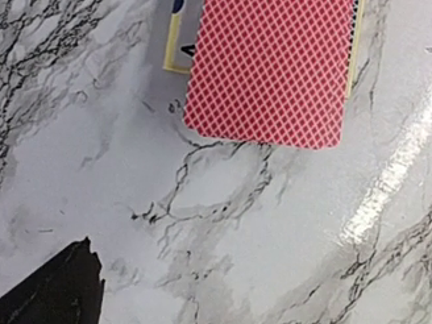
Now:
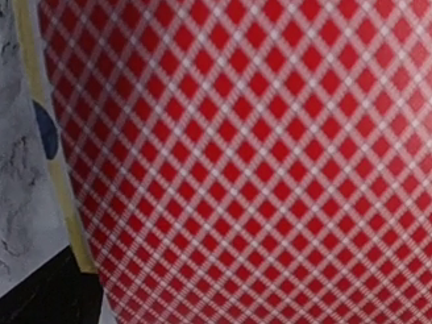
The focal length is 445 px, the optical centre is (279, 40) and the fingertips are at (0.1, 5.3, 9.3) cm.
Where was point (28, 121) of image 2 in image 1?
[147, 14]
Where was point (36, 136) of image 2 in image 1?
[148, 20]
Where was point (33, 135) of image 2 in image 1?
[147, 20]
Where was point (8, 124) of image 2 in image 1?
[134, 14]
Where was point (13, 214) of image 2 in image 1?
[111, 61]
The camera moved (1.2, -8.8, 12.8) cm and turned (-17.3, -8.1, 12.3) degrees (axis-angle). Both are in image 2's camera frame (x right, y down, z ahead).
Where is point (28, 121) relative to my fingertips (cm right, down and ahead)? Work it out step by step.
Match in image 1: (147, 14)
Lens distortion: significant, but it mostly cancels in the depth
Without the rotation = (147, 14) rotated by (17.3, 8.1, -12.3) degrees = (191, -100)
Disparity in y = -100 - 121 = -221 px
Pixels from centre = -100 - 40 = -140 px
Depth = (focal length · move down - pixels from centre · move ahead) / disparity = (445 · (-8.8) - (-140) · 12.8) / (-221) = (-3916 - (-1792)) / (-221) = -2124 / (-221) = 9.6 cm
Right of the camera ≈ -6.2 cm
Down from the camera ≈ 2.0 cm
From the fingertips = (right, down, depth) - fingertips = (-6.2, 2.0, 9.6) - (0.1, 5.3, 9.3) = (-6.3, -3.3, 0.3) cm
Between the fingers? no
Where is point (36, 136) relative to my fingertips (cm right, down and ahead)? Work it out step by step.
Match in image 1: (148, 20)
Lens distortion: significant, but it mostly cancels in the depth
Without the rotation = (148, 20) rotated by (17.3, 8.1, -12.3) degrees = (193, -94)
Disparity in y = -94 - 136 = -230 px
Pixels from centre = -94 - 40 = -134 px
Depth = (focal length · move down - pixels from centre · move ahead) / disparity = (445 · (-8.8) - (-134) · 12.8) / (-230) = (-3916 - (-1715.2)) / (-230) = -2200.8 / (-230) = 9.6 cm
Right of the camera ≈ -5.9 cm
Down from the camera ≈ 2.3 cm
From the fingertips = (right, down, depth) - fingertips = (-5.9, 2.3, 9.6) - (0.1, 5.3, 9.3) = (-6.0, -3.0, 0.3) cm
Between the fingers? no
